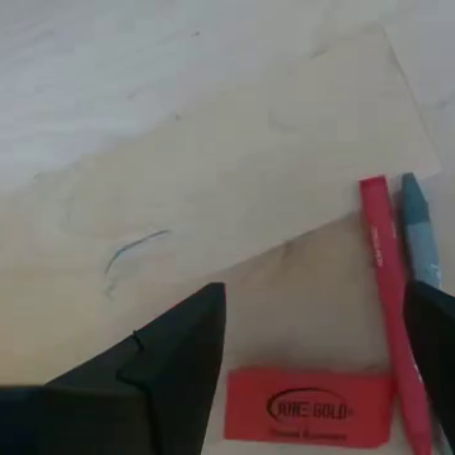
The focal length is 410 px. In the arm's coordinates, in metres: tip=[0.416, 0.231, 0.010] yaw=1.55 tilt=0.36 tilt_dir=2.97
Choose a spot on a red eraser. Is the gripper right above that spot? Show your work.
Red eraser: pixel (307, 407)
Spot straight below the gripper: (311, 295)
Error right in the picture ≈ -0.002 m
Error up in the picture ≈ -0.033 m
Picture right, in the arm's axes = (cos(yaw), sin(yaw)) = (cos(1.55), sin(1.55)) = (0.021, 1.000)
Picture up, in the arm's axes = (-sin(yaw), cos(yaw)) = (-1.000, 0.021)
Move = error right · picture right + error up · picture up = -0.002 · (0.021, 1.000) + (-0.033) · (-1.000, 0.021) = (0.033, -0.003) m
New position = tip + move = (0.416, 0.231) + (0.033, -0.003) = (0.449, 0.228) m
Length of the move = √(0.033² + (-0.003)²) = 0.033 m
Lined up (within 0.02 m)? 0.033 ≥ 0.02, so no
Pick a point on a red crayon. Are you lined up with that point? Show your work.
Red crayon: pixel (386, 303)
Spot straight below the gripper: (311, 295)
Error right in the picture ≈ 0.022 m
Error up in the picture ≈ -0.003 m
Picture right, in the arm's axes = (cos(yaw), sin(yaw)) = (cos(1.55), sin(1.55)) = (0.021, 1.000)
Picture up, in the arm's axes = (-sin(yaw), cos(yaw)) = (-1.000, 0.021)
Move = error right · picture right + error up · picture up = 0.022 · (0.021, 1.000) + (-0.003) · (-1.000, 0.021) = (0.003, 0.022) m
New position = tip + move = (0.416, 0.231) + (0.003, 0.022) = (0.419, 0.253) m
Length of the move = √(0.003² + 0.022²) = 0.022 m
Lined up (within 0.02 m)? 0.022 ≥ 0.02, so no
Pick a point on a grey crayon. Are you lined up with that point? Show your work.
Grey crayon: pixel (417, 234)
Spot straight below the gripper: (311, 295)
Error right in the picture ≈ 0.031 m
Error up in the picture ≈ 0.019 m
Picture right, in the arm's axes = (cos(yaw), sin(yaw)) = (cos(1.55), sin(1.55)) = (0.021, 1.000)
Picture up, in the arm's axes = (-sin(yaw), cos(yaw)) = (-1.000, 0.021)
Move = error right · picture right + error up · picture up = 0.031 · (0.021, 1.000) + 0.019 · (-1.000, 0.021) = (-0.018, 0.031) m
New position = tip + move = (0.416, 0.231) + (-0.018, 0.031) = (0.398, 0.262) m
Length of the move = √((-0.018)² + 0.031²) = 0.036 m
Lined up (within 0.02 m)? 0.036 ≥ 0.02, so no
